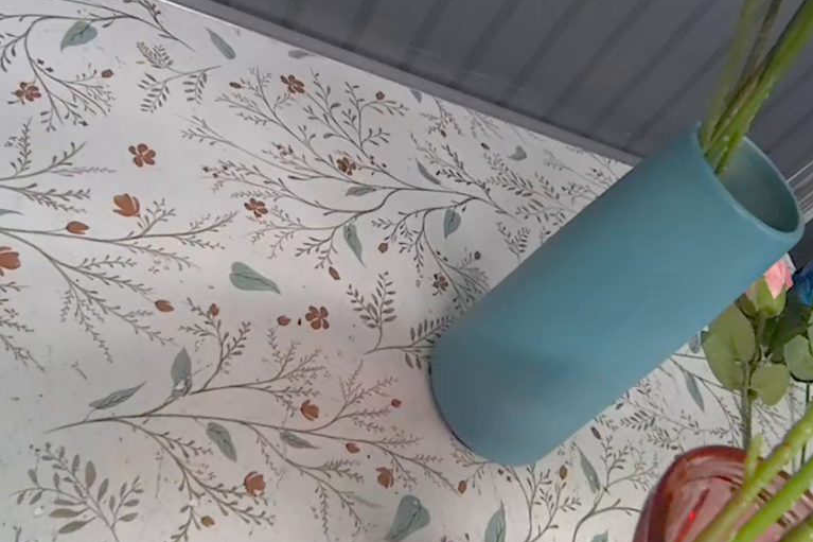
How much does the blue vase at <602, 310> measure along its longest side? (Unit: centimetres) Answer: 22.3
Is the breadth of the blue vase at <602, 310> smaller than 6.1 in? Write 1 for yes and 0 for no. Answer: 1
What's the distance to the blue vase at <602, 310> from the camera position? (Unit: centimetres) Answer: 35.5
